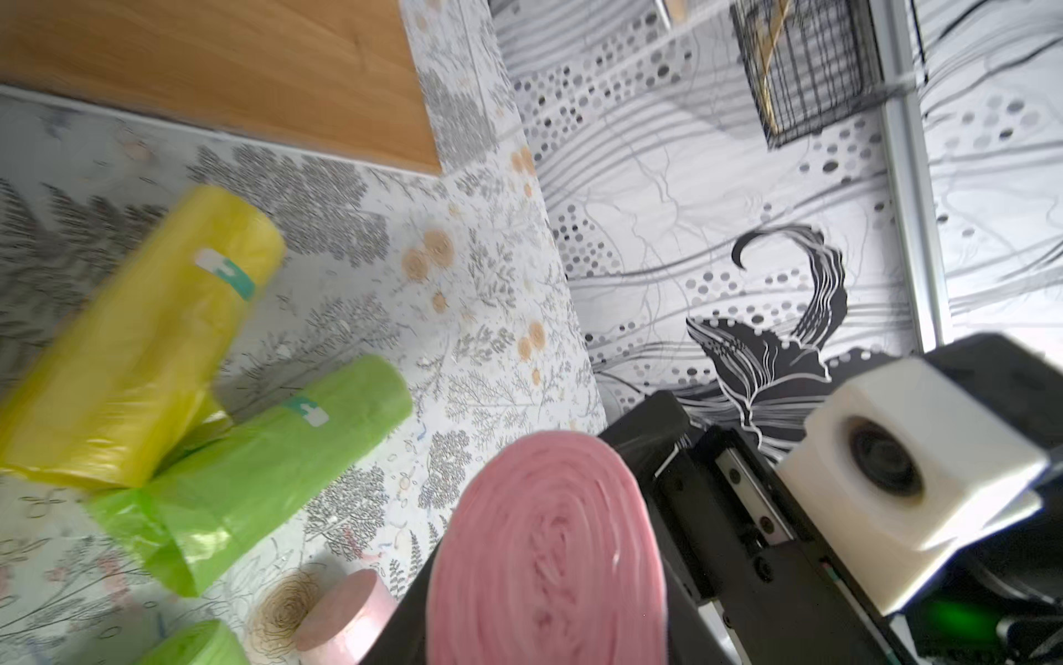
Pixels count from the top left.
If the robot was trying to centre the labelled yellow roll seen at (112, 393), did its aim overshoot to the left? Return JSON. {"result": "no"}
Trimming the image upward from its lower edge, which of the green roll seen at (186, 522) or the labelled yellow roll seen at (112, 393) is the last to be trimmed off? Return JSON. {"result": "the labelled yellow roll"}
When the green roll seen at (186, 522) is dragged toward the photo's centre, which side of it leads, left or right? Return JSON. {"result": "right"}
